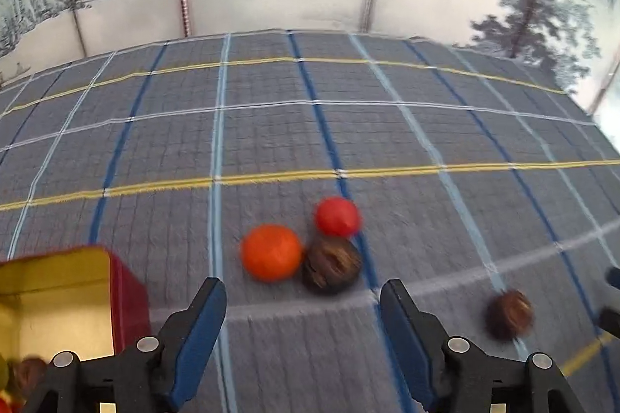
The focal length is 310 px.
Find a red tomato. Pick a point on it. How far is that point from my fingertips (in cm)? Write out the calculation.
Where the fingertips would meet: at (301, 282), depth ≈ 13.1 cm
Red tomato: at (338, 217), depth ≈ 20.2 cm
Forward = object depth − fingertip depth = 20.2 − 13.1 = 7.1 cm
Right of the fingertips ≈ 2.4 cm
Down from the fingertips ≈ -2.5 cm
Straight-line distance = √(forward² + right² + down²) = √(7.1² + 2.4² + (-2.5)²) = 7.9 cm
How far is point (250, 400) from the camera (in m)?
0.15
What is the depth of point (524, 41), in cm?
67.1
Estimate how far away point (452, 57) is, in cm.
46.2
